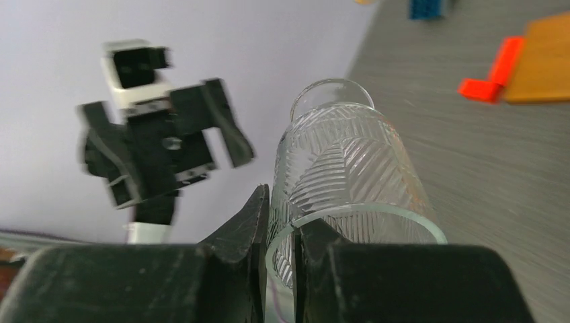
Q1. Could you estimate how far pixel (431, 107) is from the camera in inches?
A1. 21.1 inches.

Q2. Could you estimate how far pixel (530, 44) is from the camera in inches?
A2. 15.9 inches.

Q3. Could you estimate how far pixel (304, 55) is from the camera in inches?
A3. 32.3 inches.

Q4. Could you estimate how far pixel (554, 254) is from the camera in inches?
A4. 13.3 inches.

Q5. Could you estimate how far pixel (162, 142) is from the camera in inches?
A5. 11.8 inches.

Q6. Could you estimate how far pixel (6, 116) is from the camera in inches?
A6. 23.4 inches.

